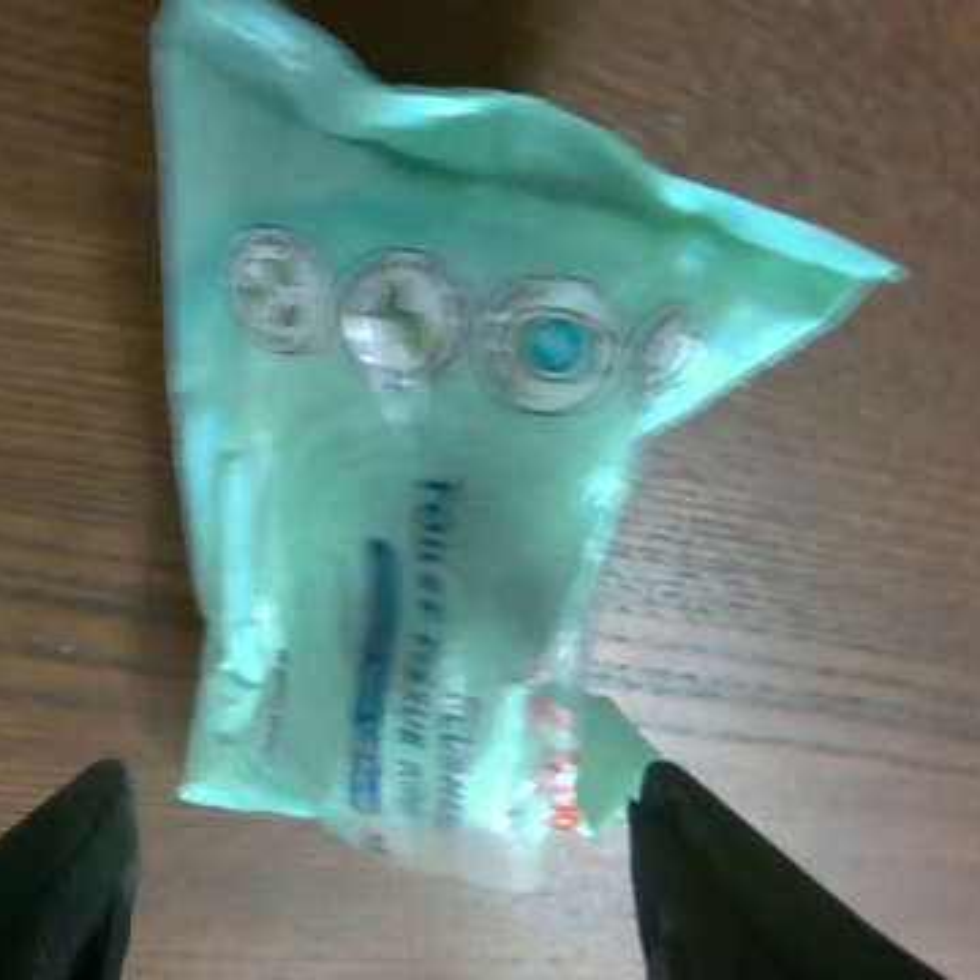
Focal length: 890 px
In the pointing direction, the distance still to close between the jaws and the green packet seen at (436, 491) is 1.7 cm.
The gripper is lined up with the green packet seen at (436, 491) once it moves 0.7 cm right and 3.0 cm up.
